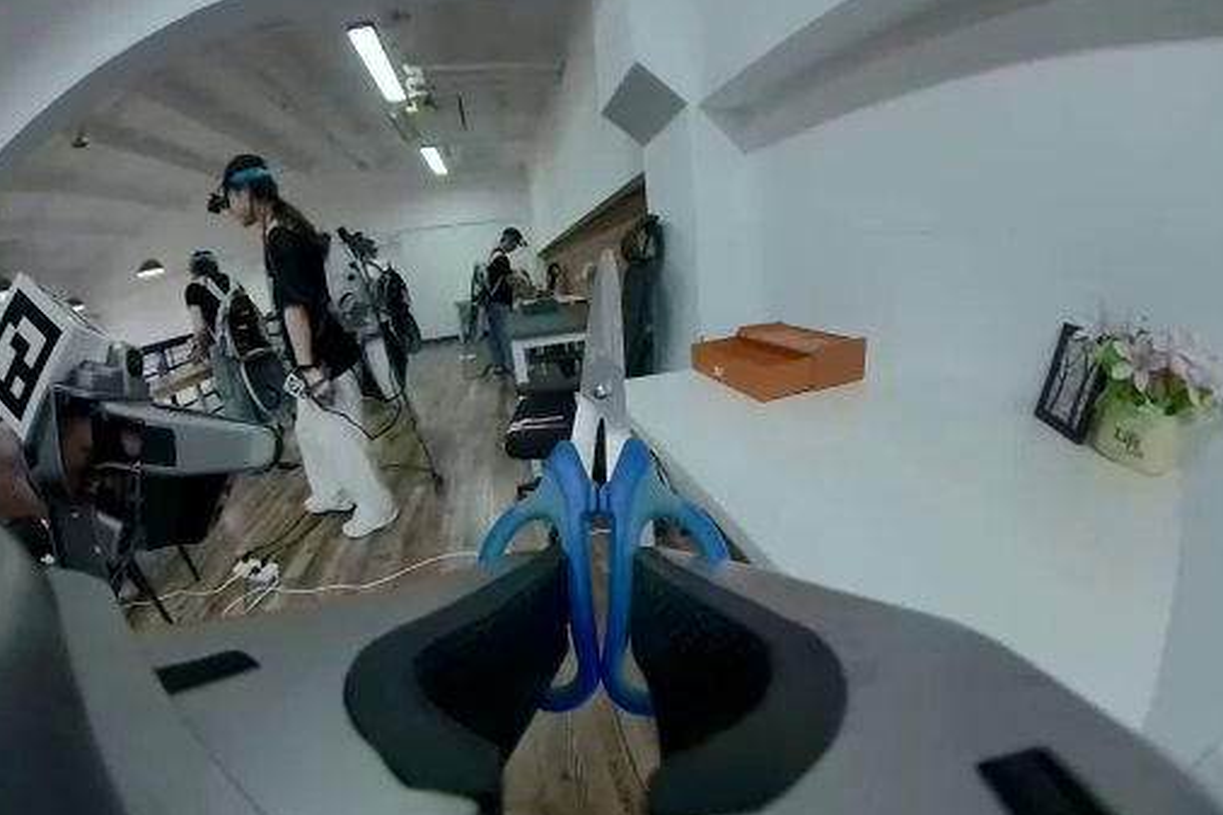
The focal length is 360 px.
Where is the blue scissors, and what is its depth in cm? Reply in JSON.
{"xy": [578, 489], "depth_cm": 9.0}
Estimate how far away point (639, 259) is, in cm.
131.7
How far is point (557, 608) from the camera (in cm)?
7.9
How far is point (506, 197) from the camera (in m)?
5.124
